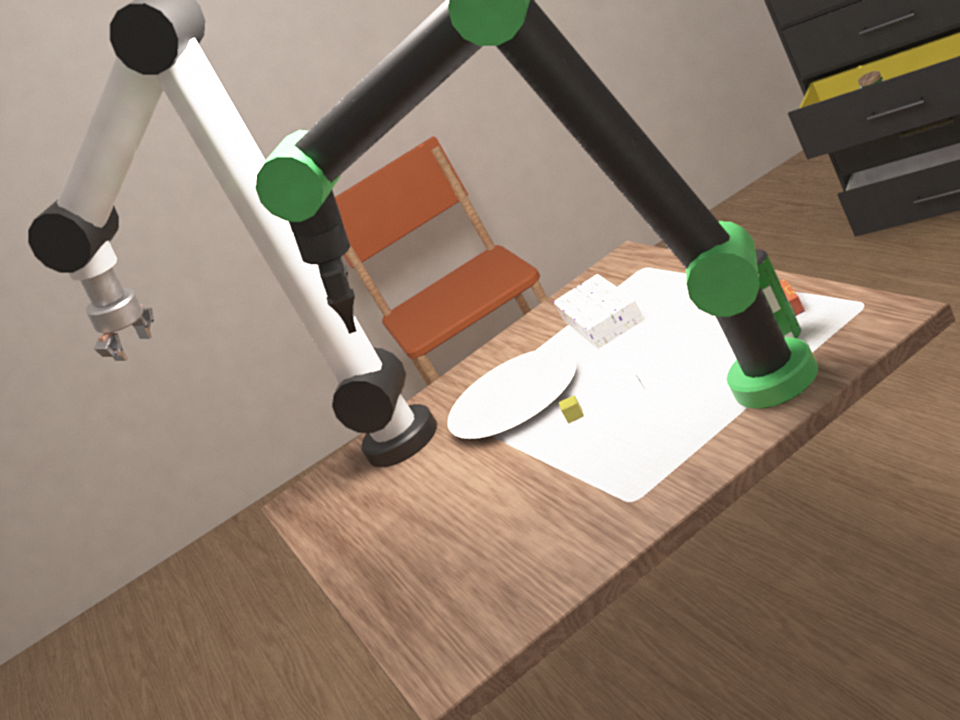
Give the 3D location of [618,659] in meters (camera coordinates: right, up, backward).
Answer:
(0.293, -0.633, -2.477)

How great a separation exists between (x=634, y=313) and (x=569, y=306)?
141mm

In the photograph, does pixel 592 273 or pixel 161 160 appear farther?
pixel 161 160

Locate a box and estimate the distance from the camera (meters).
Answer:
(599, 311), 1.919 meters

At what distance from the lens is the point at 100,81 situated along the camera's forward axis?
358.6cm

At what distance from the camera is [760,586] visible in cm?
244.7

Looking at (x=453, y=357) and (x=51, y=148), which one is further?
(x=453, y=357)

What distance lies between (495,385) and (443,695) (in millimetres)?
705

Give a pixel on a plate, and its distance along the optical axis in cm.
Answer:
(512, 393), 191.4 cm

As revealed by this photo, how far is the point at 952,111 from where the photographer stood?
10.030 ft

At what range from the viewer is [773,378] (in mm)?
1497

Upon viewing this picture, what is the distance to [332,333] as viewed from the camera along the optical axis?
1.84 meters

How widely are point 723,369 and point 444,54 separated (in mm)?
604

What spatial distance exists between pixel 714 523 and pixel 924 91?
1.29 metres

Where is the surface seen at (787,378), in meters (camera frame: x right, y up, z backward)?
(0.390, -0.023, -1.487)

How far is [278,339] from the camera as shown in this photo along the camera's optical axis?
3.96 meters

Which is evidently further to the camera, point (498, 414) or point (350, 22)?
point (350, 22)

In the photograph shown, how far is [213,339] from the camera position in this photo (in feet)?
12.81

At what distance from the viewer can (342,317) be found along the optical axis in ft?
5.10
